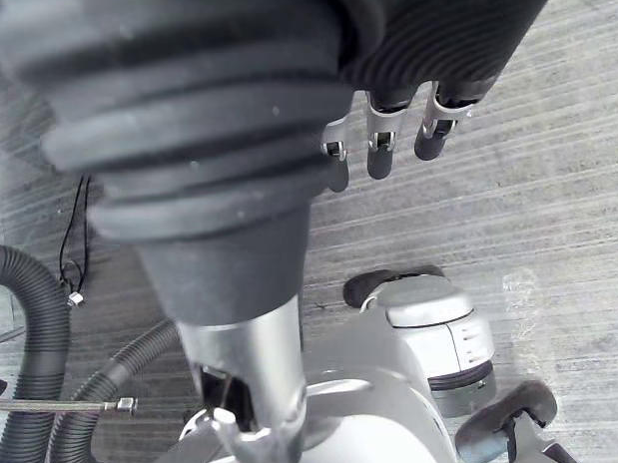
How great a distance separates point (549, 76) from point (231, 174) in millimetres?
722

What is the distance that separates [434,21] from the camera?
6.4cm

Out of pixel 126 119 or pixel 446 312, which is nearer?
pixel 126 119

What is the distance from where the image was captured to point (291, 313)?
0.202 feet

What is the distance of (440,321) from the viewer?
25.8cm

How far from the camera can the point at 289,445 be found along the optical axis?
0.072 meters

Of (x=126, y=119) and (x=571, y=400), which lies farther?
(x=571, y=400)

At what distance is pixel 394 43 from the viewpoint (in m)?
0.068

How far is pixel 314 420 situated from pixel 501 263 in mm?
561

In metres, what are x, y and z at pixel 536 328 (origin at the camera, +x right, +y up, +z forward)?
(0.410, -0.176, 0.544)

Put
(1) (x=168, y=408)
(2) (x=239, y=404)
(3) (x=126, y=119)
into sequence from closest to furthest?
1. (3) (x=126, y=119)
2. (2) (x=239, y=404)
3. (1) (x=168, y=408)

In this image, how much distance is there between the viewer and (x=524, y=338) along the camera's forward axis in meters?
0.550

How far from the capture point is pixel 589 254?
0.524 m

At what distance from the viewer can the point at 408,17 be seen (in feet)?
0.203

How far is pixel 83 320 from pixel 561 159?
119.7cm

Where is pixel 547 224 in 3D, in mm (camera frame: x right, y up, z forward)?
(424, 13, 543)

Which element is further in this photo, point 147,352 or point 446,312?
point 147,352

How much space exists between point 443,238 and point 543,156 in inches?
8.67

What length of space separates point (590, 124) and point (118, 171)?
0.728 m

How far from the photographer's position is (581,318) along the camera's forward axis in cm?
52.7

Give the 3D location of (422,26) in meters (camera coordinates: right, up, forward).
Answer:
(0.024, 0.043, 0.064)

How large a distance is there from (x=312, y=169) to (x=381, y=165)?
13.8cm

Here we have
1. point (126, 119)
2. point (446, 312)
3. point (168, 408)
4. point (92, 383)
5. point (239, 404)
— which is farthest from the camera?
point (168, 408)
